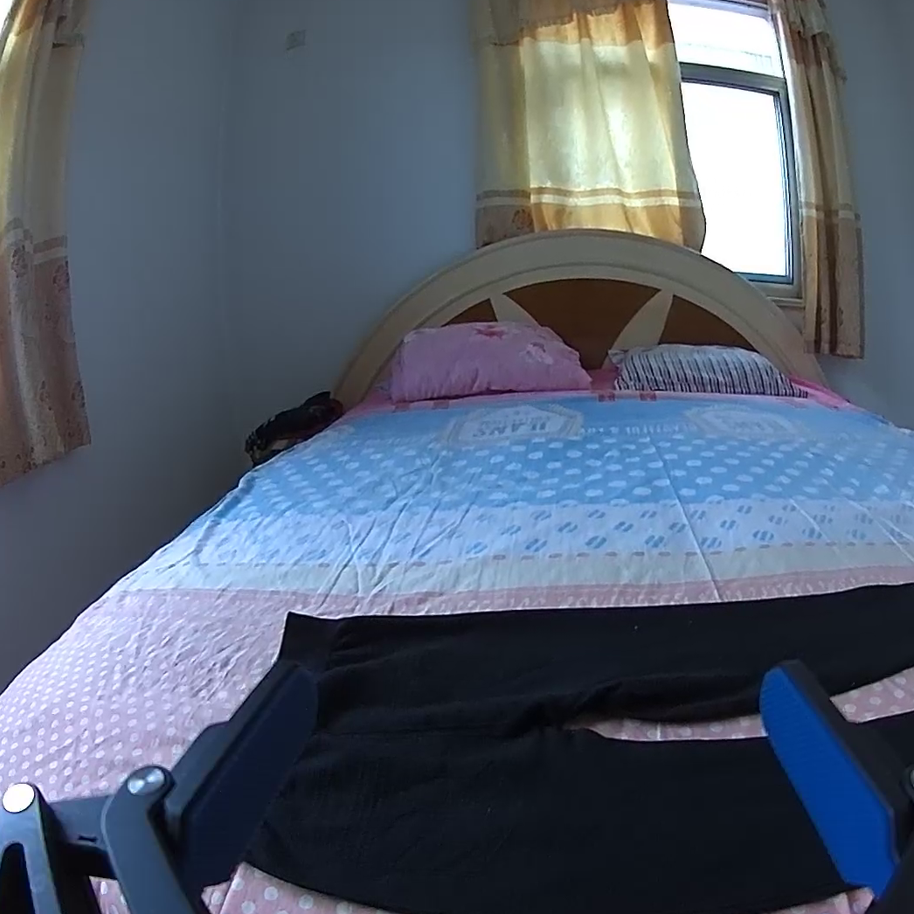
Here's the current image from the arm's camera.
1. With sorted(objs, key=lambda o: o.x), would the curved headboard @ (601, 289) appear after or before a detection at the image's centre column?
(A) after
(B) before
A
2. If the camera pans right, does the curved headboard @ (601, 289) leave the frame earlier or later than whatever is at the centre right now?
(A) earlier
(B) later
B
